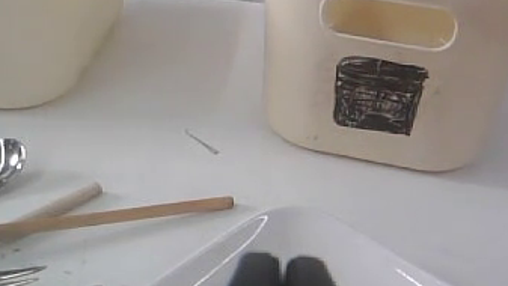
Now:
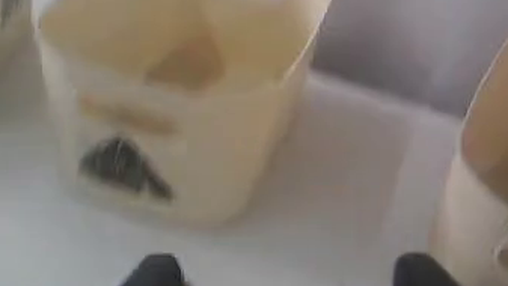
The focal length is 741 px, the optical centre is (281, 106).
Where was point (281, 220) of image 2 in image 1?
[115, 92]
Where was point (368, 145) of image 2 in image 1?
[199, 32]
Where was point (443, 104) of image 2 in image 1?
hidden
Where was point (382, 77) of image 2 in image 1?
out of view
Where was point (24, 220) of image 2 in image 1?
out of view
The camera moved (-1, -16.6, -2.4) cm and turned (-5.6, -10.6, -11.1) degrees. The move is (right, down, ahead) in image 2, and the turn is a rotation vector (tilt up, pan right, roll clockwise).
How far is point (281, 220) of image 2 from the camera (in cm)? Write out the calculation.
Same point in image 1: (115, 92)
Lens distortion: small
Corrected for the turn = (115, 92) rotated by (5.6, 10.6, 11.1) degrees = (266, 2)
Parallax in y = 2 - 220 = -218 px
Pixels from centre = 2 - 106 = -104 px
Depth = (focal length * move down - pixels from centre * move ahead) / parallax = (741 * (-16.6) - (-104) * (-2.4)) / (-218) = (-12300.6 - 249.6) / (-218) = -12550.2 / (-218) = 57.6 cm
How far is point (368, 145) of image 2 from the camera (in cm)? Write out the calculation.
Same point in image 1: (199, 32)
Lens distortion: small
Corrected for the turn = (199, 32) rotated by (5.6, 10.6, 11.1) degrees = (359, -43)
Parallax in y = -43 - 145 = -188 px
Pixels from centre = -43 - 106 = -149 px
Depth = (focal length * move down - pixels from centre * move ahead) / parallax = (741 * (-16.6) - (-149) * (-2.4)) / (-188) = (-12300.6 - 357.6) / (-188) = -12658.2 / (-188) = 67.3 cm
